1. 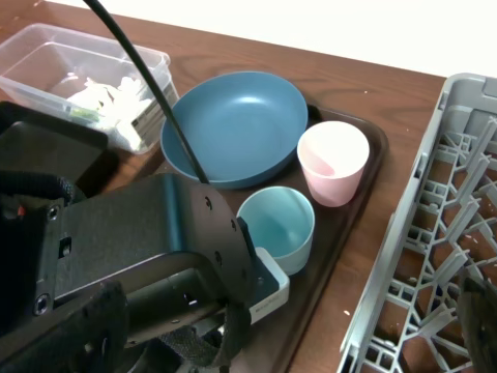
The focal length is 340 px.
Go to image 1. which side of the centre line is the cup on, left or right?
right
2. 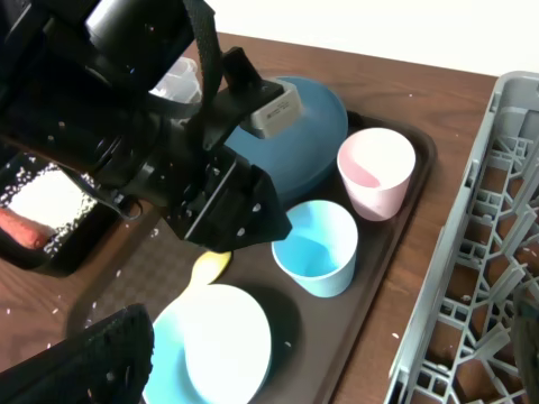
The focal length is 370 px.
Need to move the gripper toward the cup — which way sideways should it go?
right
